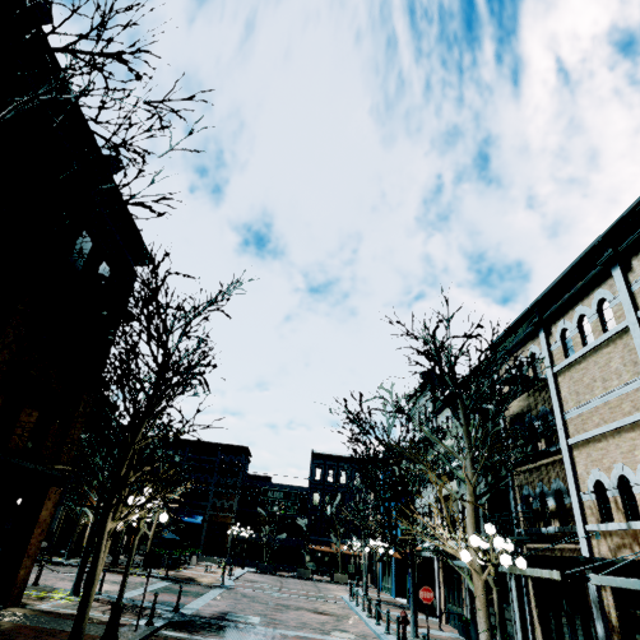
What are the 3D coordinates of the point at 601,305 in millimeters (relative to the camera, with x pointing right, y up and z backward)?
(8647, 443, -13383)

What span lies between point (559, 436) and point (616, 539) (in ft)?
11.5

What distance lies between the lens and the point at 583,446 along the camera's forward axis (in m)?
13.3

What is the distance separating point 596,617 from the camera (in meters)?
11.8

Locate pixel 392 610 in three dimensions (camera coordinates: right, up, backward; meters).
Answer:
(4.18, -17.40, -24.81)

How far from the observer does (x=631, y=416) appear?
11455mm

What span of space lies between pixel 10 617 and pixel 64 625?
5.10ft

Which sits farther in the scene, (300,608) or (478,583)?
(300,608)

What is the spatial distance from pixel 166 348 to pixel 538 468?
13841 millimetres

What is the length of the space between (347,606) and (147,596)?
40.5ft

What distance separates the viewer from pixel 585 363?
535 inches

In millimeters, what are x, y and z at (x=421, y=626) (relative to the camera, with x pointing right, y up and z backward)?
(4789, -14852, -20146)

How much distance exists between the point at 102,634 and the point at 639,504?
572 inches

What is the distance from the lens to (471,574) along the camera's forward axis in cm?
1162

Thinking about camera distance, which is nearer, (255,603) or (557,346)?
(557,346)

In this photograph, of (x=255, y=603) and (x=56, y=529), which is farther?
(x=56, y=529)

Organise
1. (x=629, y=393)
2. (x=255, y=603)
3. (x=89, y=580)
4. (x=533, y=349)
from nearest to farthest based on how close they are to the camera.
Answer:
(x=89, y=580) → (x=629, y=393) → (x=533, y=349) → (x=255, y=603)

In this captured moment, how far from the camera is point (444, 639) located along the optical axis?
694 inches

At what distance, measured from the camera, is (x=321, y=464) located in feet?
173

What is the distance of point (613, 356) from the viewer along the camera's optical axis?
12445mm

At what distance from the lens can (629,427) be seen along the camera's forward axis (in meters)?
11.6

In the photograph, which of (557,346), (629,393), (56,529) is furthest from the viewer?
(56,529)

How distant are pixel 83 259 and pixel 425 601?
55.0ft
